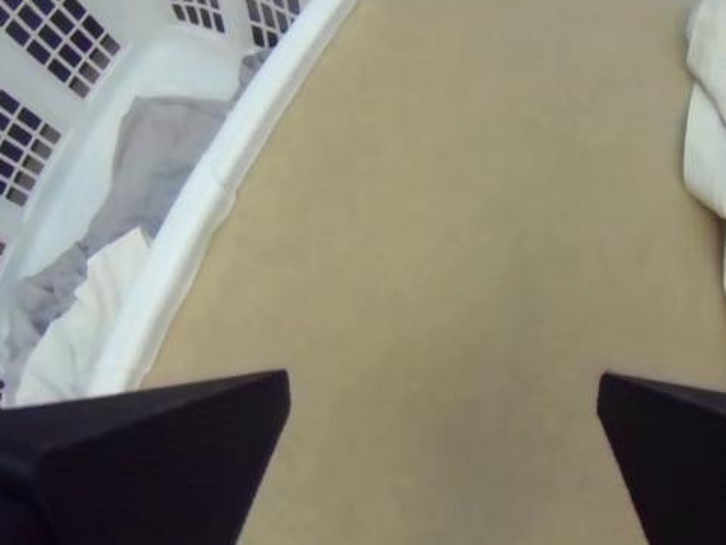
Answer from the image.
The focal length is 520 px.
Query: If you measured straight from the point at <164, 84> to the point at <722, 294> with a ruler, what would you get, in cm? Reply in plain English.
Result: Around 59.1 cm.
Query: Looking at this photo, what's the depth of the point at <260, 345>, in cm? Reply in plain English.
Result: I'd estimate 24.8 cm.
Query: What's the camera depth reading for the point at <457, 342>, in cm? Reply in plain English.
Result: 23.9 cm from the camera.
